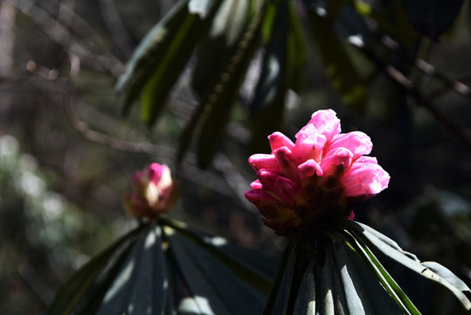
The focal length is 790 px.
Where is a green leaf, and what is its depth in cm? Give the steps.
Pixel: (232, 256)
Endpoints: (162, 218), (273, 278)
Span in pixels = √((273 - 162)² + (278 - 218)²) = 126 px
Actual span ≈ 8.2 cm
Distance = focal length × actual span / span in pixels = 790 × 8.2 / 126 = 51.4 cm
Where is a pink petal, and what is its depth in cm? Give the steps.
Pixel: (365, 179)
Endpoints: (342, 182), (389, 176)
Span in pixels = √((389 - 342)² + (182 - 176)²) = 47 px
Actual span ≈ 2.4 cm
Distance = focal length × actual span / span in pixels = 790 × 2.4 / 47 = 40.3 cm
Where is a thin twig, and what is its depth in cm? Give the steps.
Pixel: (428, 69)
Endpoints: (381, 39), (470, 94)
Span in pixels = √((470 - 381)² + (94 - 39)²) = 105 px
Actual span ≈ 8.9 cm
Distance = focal length × actual span / span in pixels = 790 × 8.9 / 105 = 67.0 cm
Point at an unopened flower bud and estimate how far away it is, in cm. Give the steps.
Pixel: (151, 192)
Endpoints: (135, 217), (167, 166)
Span in pixels = √((167 - 135)² + (217 - 166)²) = 60 px
Actual span ≈ 4.1 cm
Distance = focal length × actual span / span in pixels = 790 × 4.1 / 60 = 54.0 cm
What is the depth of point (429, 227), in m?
0.78
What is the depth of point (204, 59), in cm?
58.7
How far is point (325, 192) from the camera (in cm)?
40.5
